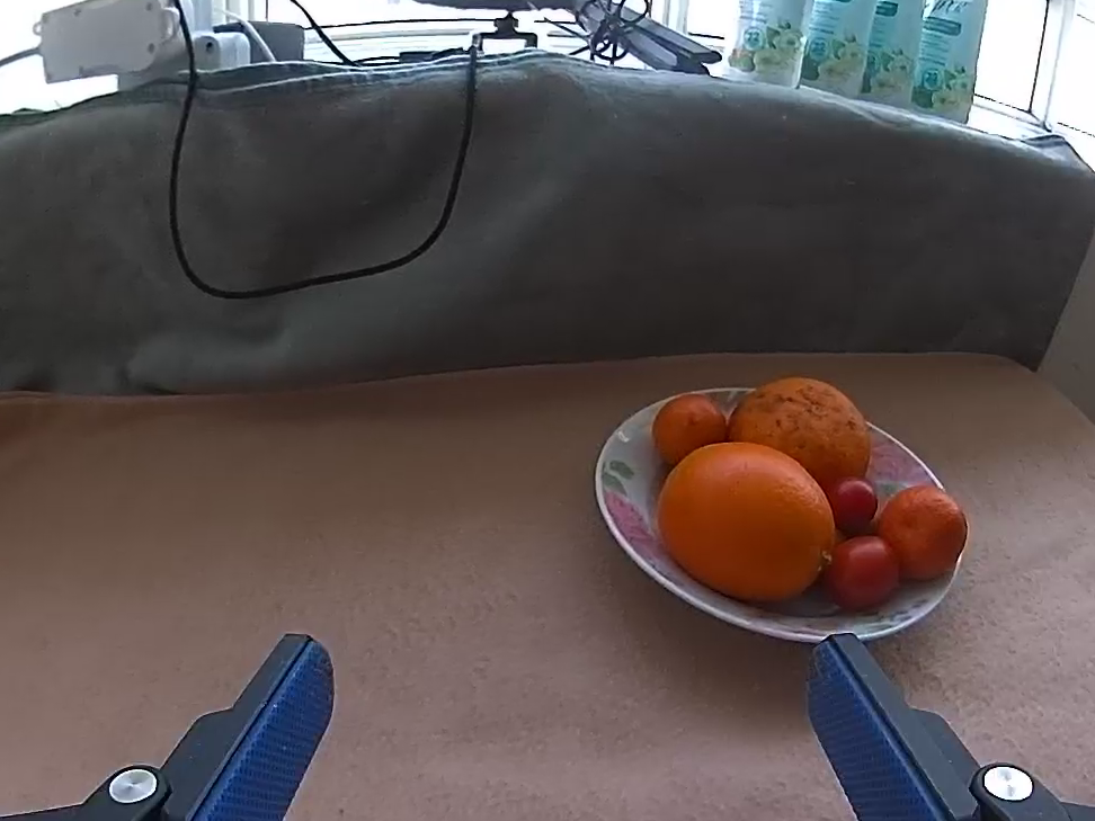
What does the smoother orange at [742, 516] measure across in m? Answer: 0.073m.
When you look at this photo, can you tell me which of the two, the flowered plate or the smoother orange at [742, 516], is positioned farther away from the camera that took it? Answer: The flowered plate.
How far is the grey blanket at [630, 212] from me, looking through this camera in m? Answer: 0.360m.
